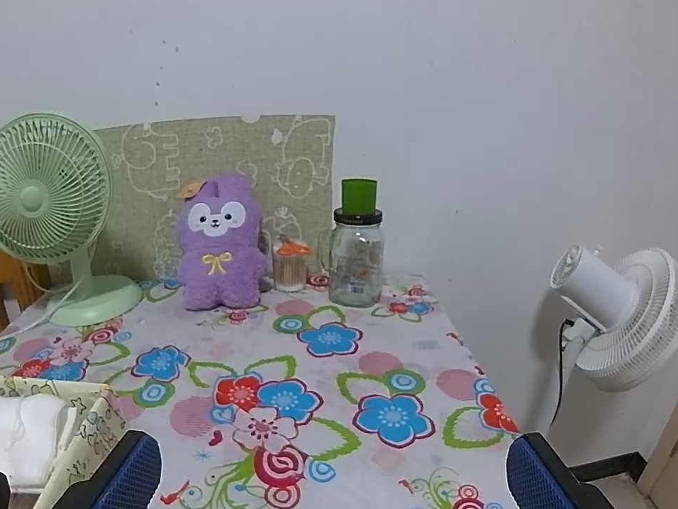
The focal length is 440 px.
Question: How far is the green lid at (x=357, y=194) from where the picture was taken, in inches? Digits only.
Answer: 23.8

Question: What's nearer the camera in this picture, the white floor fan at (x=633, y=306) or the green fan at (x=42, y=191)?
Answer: green fan

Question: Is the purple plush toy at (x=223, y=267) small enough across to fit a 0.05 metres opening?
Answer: Nope.

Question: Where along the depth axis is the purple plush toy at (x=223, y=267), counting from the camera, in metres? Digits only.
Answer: 0.630

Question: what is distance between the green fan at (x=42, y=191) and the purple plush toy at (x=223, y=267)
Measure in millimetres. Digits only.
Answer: 288

